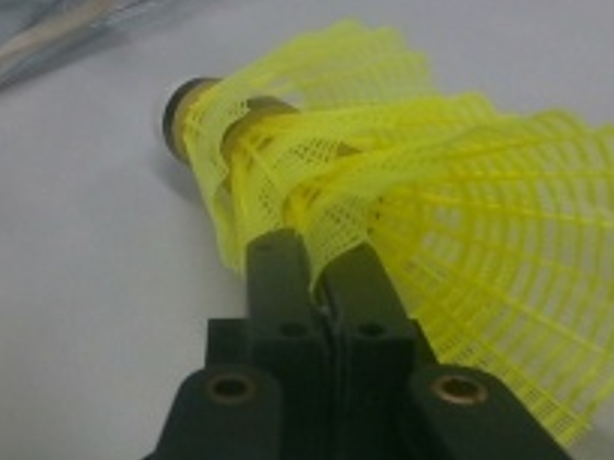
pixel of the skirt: (452, 214)
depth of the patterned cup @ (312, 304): not in this picture
